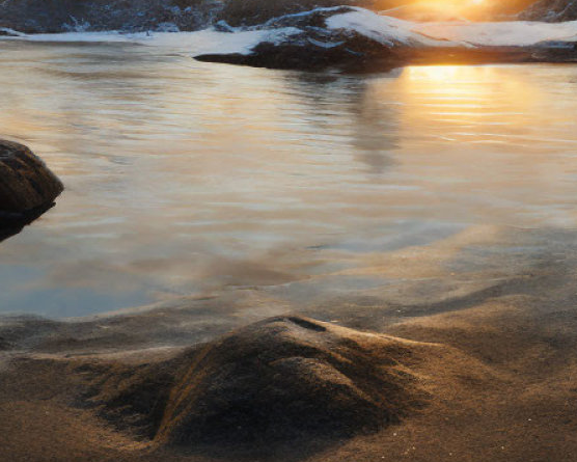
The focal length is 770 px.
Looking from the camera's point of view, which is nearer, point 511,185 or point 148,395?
point 148,395

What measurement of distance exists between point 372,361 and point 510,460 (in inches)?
41.5

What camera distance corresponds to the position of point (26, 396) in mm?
4284

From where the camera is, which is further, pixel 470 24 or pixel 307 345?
pixel 470 24

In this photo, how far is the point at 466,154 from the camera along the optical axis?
12.8m

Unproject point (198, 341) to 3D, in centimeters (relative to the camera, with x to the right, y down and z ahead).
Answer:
(-57, 71, 515)

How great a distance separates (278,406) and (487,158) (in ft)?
30.6

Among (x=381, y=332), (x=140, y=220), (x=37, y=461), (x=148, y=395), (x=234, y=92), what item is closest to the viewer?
(x=37, y=461)

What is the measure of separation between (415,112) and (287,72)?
1779cm

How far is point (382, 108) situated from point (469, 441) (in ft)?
58.2

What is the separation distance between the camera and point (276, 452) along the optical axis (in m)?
3.52

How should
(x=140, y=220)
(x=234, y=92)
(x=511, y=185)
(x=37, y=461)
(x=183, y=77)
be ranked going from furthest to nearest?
(x=183, y=77)
(x=234, y=92)
(x=511, y=185)
(x=140, y=220)
(x=37, y=461)

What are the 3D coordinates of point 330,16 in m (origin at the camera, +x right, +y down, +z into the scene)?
(2.43, -12.49, 44.10)

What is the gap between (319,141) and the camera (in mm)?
14378

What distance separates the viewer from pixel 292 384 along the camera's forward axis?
3.85 meters

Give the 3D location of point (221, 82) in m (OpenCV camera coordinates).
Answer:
(-2.47, -5.54, 28.85)

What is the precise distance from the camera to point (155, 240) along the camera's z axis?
7.68 m

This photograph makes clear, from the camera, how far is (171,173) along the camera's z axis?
1103cm

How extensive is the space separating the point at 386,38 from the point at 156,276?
39522 mm

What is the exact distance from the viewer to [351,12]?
152 feet

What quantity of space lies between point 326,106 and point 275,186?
1131 centimetres

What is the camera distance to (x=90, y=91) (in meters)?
23.7

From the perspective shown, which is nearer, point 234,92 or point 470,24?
point 234,92
